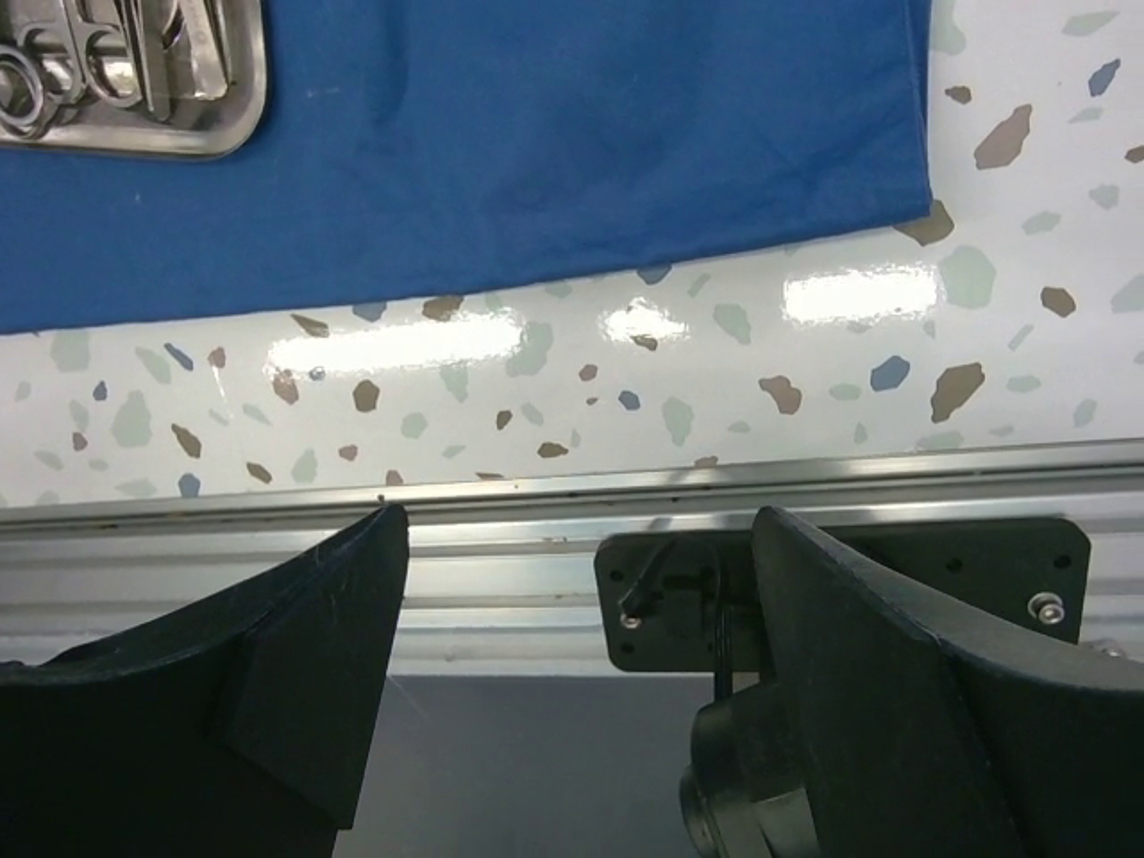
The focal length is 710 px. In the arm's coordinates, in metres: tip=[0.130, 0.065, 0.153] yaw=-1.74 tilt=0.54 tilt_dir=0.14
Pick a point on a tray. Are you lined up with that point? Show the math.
Tray: at (208, 124)
Going straight down, the gripper lands at: (649, 355)
Error right in the image ≈ -0.172 m
Error up in the image ≈ 0.087 m
Image right, in the arm's axes = (cos(yaw), sin(yaw)) = (cos(-1.74), sin(-1.74)) = (-0.168, -0.986)
Image up, in the arm's axes = (-sin(yaw), cos(yaw)) = (0.986, -0.168)
Move = error right × image right + error up × image up = -0.172 × (-0.168, -0.986) + 0.087 × (0.986, -0.168) = (0.115, 0.155) m
New position = tip + move = (0.130, 0.065) + (0.115, 0.155) = (0.245, 0.220) m
Length of the move = √(0.115² + 0.155²) = 0.193 m
Lined up (within 0.02 m)? 0.193 ≥ 0.02, so no
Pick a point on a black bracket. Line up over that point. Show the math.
Black bracket: at (665, 585)
Going straight down, the gripper lands at: (649, 355)
Error right in the image ≈ 0.012 m
Error up in the image ≈ -0.104 m
Image right, in the arm's axes = (cos(yaw), sin(yaw)) = (cos(-1.74), sin(-1.74)) = (-0.168, -0.986)
Image up, in the arm's axes = (-sin(yaw), cos(yaw)) = (0.986, -0.168)
Move = error right × image right + error up × image up = 0.012 × (-0.168, -0.986) + (-0.104) × (0.986, -0.168) = (-0.105, 0.006) m
New position = tip + move = (0.130, 0.065) + (-0.105, 0.006) = (0.025, 0.071) m
Length of the move = √((-0.105)² + 0.006²) = 0.105 m
Lined up to begin with (within 0.02 m)? 0.105 ≥ 0.02, so no
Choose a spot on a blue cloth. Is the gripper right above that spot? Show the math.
Blue cloth: at (447, 147)
Going straight down, the gripper lands at: (649, 355)
Error right in the image ≈ -0.076 m
Error up in the image ≈ 0.078 m
Image right, in the arm's axes = (cos(yaw), sin(yaw)) = (cos(-1.74), sin(-1.74)) = (-0.168, -0.986)
Image up, in the arm's axes = (-sin(yaw), cos(yaw)) = (0.986, -0.168)
Move = error right × image right + error up × image up = -0.076 × (-0.168, -0.986) + 0.078 × (0.986, -0.168) = (0.090, 0.062) m
New position = tip + move = (0.130, 0.065) + (0.090, 0.062) = (0.220, 0.127) m
Length of the move = √(0.090² + 0.062²) = 0.109 m
Lined up (within 0.02 m)? 0.109 ≥ 0.02, so no
